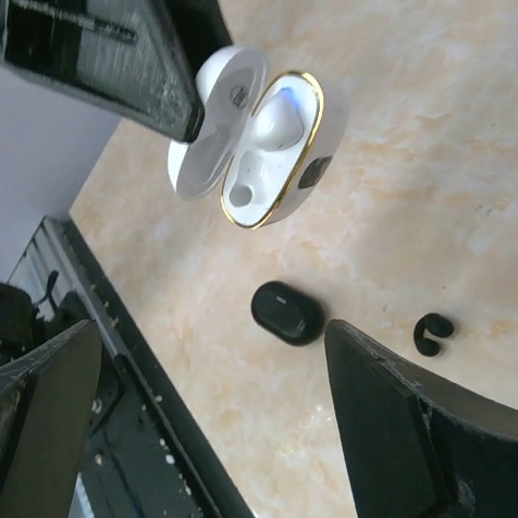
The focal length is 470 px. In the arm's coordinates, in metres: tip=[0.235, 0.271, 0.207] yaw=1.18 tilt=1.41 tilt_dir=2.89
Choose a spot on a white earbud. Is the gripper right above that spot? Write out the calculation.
White earbud: pixel (278, 130)
Spot straight below the gripper: (437, 413)
Gap right in the image ≈ 0.040 m, ignoring height (the point only appears left of the landing spot because of the viewpoint)
Gap up in the image ≈ 0.047 m
Image right, in the arm's axes = (cos(yaw), sin(yaw)) = (cos(1.18), sin(1.18)) = (0.381, 0.925)
Image up, in the arm's axes = (-sin(yaw), cos(yaw)) = (-0.925, 0.381)
Move = gap right × image right + gap up × image up = 0.040 × (0.381, 0.925) + 0.047 × (-0.925, 0.381) = (-0.028, 0.055) m
Target = tip + move = (0.235, 0.271) + (-0.028, 0.055) = (0.207, 0.326) m
Length of the move = √((-0.028)² + 0.055²) = 0.062 m
Lined up (within 0.02 m)? 0.062 ≥ 0.02, so no
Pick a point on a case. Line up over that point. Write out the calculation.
Case: pixel (268, 168)
Spot straight below the gripper: (437, 413)
Gap right in the image ≈ 0.028 m, ignoring height (the point only appears left of the landing spot because of the viewpoint)
Gap up in the image ≈ 0.045 m
Image right, in the arm's axes = (cos(yaw), sin(yaw)) = (cos(1.18), sin(1.18)) = (0.381, 0.925)
Image up, in the arm's axes = (-sin(yaw), cos(yaw)) = (-0.925, 0.381)
Move = gap right × image right + gap up × image up = 0.028 × (0.381, 0.925) + 0.045 × (-0.925, 0.381) = (-0.031, 0.043) m
Target = tip + move = (0.235, 0.271) + (-0.031, 0.043) = (0.204, 0.314) m
Length of the move = √((-0.031)² + 0.043²) = 0.053 m
Lined up to begin with (within 0.02 m)? 0.053 ≥ 0.02, so no
